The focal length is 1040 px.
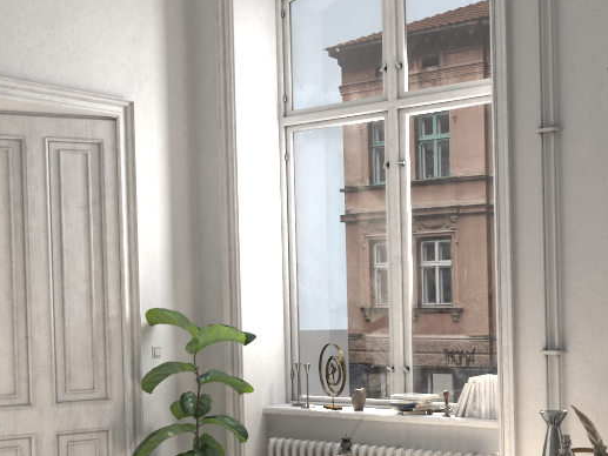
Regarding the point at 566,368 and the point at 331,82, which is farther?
the point at 331,82

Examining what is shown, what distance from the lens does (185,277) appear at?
6888 millimetres

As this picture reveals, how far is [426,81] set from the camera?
21.7 ft

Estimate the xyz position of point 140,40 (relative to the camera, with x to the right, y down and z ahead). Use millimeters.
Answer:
(-1040, -1187, 6687)

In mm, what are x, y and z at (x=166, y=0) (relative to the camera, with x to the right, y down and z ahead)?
(-902, -1481, 6915)

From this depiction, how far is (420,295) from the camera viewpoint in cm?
659

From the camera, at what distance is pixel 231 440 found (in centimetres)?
675

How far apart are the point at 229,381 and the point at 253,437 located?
0.53 metres

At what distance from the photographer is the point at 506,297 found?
5704mm

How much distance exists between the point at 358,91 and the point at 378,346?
1.66 metres

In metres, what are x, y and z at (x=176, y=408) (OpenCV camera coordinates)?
(-0.81, 1.15, 6.54)

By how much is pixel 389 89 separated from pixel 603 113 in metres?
1.63

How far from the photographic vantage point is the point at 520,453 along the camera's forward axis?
5621 millimetres

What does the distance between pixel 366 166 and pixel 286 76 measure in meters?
0.90

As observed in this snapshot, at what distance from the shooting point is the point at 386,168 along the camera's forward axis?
22.1 feet

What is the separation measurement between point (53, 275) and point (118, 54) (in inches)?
56.5

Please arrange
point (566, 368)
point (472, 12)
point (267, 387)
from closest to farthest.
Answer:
point (566, 368), point (472, 12), point (267, 387)

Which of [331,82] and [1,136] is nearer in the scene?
[1,136]

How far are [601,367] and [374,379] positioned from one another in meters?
1.75

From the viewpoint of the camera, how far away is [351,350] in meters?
6.87

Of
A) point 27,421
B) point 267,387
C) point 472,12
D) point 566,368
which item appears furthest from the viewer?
point 267,387

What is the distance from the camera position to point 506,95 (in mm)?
5714

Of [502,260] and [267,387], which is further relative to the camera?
[267,387]
